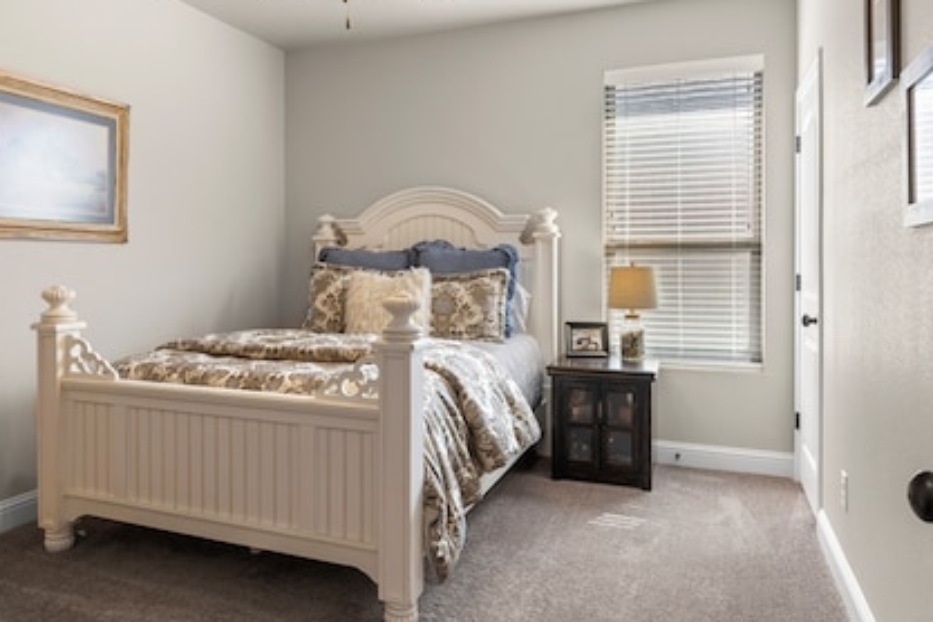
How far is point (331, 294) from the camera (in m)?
3.98
